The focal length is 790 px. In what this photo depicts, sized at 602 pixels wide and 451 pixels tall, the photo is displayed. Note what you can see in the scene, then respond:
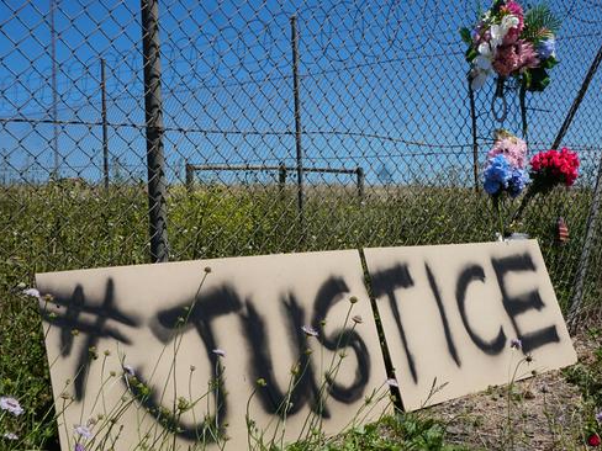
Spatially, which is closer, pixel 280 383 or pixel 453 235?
pixel 280 383

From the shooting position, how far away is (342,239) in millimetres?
4631

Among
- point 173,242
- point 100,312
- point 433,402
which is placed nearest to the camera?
point 100,312

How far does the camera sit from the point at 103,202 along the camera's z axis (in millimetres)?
4106

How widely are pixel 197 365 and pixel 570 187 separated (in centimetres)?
377

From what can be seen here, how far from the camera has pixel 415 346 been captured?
140 inches

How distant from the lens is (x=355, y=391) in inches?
128

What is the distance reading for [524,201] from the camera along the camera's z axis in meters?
5.06

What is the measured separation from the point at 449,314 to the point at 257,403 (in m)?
1.26

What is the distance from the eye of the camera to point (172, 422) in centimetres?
268

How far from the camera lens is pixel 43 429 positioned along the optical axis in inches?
103

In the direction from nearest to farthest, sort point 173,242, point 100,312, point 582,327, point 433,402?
point 100,312, point 433,402, point 173,242, point 582,327

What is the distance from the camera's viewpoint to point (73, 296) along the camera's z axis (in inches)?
107

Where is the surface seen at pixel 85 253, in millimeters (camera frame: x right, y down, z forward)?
(-947, 122, 3507)

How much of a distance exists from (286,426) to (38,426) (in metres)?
0.99

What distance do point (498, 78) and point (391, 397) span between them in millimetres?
2534

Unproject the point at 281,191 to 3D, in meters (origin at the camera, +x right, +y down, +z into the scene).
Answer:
(-0.11, -0.20, 4.75)

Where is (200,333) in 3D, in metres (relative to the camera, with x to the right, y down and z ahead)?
(-0.37, 0.40, 2.92)

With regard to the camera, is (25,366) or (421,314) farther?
(421,314)

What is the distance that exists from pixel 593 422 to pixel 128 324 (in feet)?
5.68

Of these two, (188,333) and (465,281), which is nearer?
(188,333)

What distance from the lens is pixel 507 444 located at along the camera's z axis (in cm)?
298

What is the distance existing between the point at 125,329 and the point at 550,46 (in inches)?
144
